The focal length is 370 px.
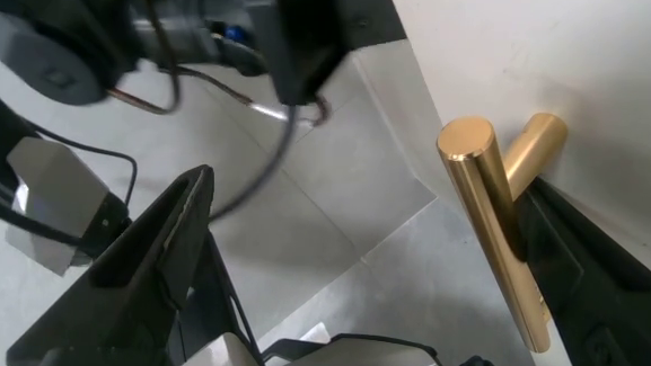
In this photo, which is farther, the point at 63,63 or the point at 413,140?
the point at 413,140

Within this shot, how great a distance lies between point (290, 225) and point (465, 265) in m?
0.387

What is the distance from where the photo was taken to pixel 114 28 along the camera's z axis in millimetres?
237

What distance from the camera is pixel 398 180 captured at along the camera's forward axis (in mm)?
795

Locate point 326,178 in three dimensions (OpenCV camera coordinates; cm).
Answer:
(0.3, -0.9, 72.3)

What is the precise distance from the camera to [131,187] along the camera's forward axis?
59.3cm

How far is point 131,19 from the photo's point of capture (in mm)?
242

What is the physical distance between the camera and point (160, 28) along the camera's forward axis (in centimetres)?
24.1

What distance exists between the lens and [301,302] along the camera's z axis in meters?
0.927

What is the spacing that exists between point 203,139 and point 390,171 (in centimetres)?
37.9

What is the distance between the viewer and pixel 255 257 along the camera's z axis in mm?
780

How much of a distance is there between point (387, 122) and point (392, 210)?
23.5 centimetres

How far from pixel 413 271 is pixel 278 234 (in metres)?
0.326

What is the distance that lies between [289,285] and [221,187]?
33.2cm

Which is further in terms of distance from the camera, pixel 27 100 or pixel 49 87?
pixel 27 100

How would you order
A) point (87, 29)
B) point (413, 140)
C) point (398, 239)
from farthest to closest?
point (398, 239), point (413, 140), point (87, 29)

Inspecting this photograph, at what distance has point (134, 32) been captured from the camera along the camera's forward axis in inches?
9.68

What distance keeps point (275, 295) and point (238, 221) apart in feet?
0.858

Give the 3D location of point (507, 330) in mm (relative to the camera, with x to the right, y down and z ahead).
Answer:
(344, 280, 688)

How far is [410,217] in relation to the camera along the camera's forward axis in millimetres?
879

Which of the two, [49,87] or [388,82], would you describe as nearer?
[49,87]

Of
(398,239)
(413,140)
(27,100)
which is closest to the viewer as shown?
(27,100)

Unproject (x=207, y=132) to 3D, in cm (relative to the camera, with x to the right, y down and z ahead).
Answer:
(-18.4, -7.9, 58.2)
